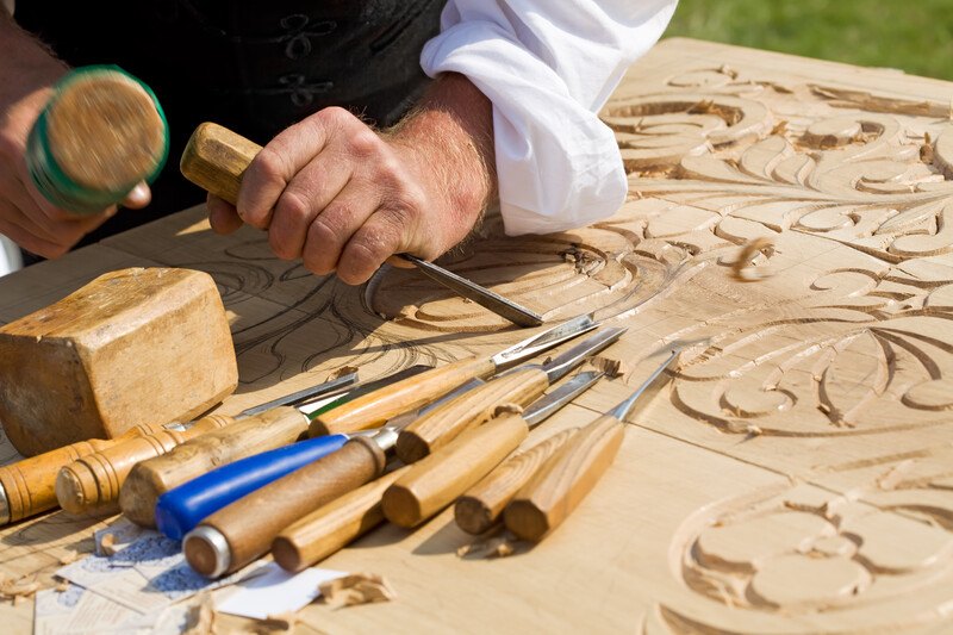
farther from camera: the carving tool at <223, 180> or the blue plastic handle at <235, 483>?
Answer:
The farther one is the carving tool.
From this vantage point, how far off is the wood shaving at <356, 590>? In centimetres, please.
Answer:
I'd say 87.8 centimetres.
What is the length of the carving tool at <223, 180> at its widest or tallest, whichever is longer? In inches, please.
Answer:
10.4 inches end to end.
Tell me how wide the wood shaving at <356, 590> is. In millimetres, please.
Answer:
I'd put it at 16 millimetres.
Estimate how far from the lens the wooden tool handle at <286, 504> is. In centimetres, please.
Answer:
89.5 centimetres from the camera.
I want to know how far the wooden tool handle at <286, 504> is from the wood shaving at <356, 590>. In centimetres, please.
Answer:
6.0 centimetres
